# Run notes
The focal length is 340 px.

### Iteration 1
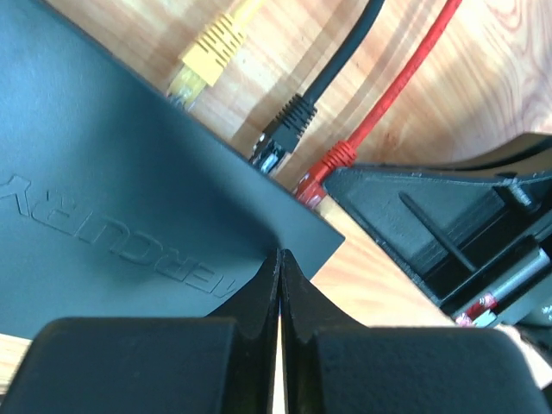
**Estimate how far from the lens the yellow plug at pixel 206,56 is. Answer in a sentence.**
The yellow plug at pixel 206,56 sits 4.8 inches from the camera.


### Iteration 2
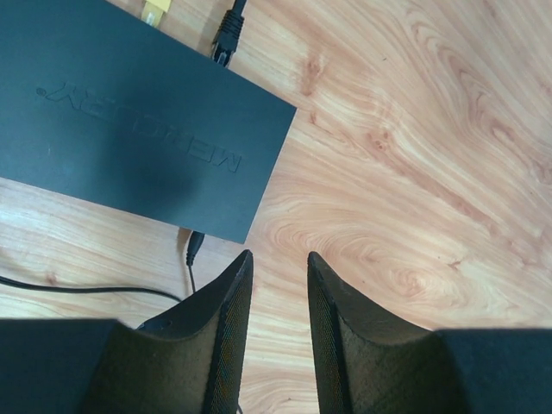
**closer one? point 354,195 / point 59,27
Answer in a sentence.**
Of point 354,195 and point 59,27, the shallower in depth is point 59,27.

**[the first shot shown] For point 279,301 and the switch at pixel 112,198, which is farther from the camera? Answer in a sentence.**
Seen from the camera, of point 279,301 and the switch at pixel 112,198 the further one is the switch at pixel 112,198.

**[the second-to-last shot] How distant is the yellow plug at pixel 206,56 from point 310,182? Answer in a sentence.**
Taking depth into account, point 310,182 and the yellow plug at pixel 206,56 are 2.7 inches apart.

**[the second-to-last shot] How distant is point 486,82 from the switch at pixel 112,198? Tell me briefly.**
Straight-line distance, the switch at pixel 112,198 to point 486,82: 8.1 inches.

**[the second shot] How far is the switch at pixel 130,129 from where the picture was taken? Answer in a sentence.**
The depth at the switch at pixel 130,129 is 7.1 inches.

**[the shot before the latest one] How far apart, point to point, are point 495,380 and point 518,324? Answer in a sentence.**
In the real scene, point 495,380 and point 518,324 are separated by 7.2 inches, point to point.

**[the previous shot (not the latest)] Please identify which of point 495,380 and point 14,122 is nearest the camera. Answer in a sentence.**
Between point 14,122 and point 495,380, the nearer to the camera turns out to be point 495,380.

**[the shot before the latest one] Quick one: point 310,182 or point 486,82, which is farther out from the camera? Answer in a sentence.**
Between point 310,182 and point 486,82, the one that lies farther from the camera is point 486,82.

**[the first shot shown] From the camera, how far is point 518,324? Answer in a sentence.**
The camera is separated from point 518,324 by 6.8 inches.

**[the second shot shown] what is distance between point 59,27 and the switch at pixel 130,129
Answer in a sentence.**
The 3D distance between point 59,27 and the switch at pixel 130,129 comes to 2.1 inches.

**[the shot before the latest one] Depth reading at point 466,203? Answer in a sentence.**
As far as I can tell, point 466,203 is 6.0 inches from the camera.

